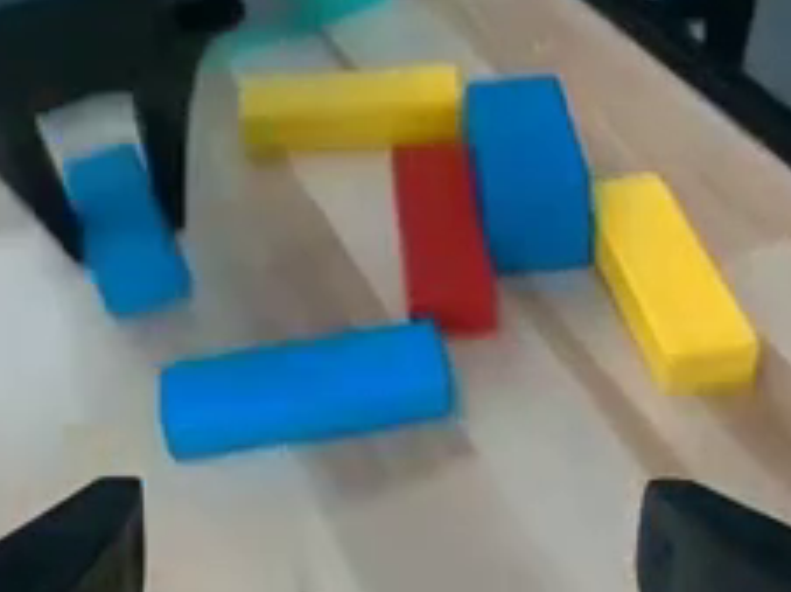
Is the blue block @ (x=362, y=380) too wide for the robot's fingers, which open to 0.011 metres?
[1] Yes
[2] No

[1] Yes

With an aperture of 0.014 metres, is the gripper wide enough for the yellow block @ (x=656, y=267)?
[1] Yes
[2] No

[2] No

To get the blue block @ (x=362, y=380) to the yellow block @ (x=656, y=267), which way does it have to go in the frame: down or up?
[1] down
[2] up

[2] up

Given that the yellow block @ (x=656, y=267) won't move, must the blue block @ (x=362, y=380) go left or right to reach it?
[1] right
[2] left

[1] right

